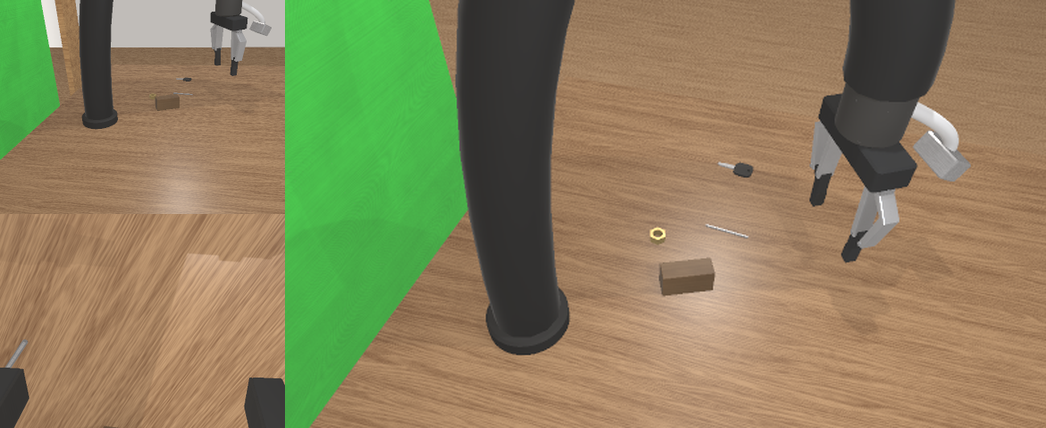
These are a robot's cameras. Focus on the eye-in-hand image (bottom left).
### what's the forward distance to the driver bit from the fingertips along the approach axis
95 mm

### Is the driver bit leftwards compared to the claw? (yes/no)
yes

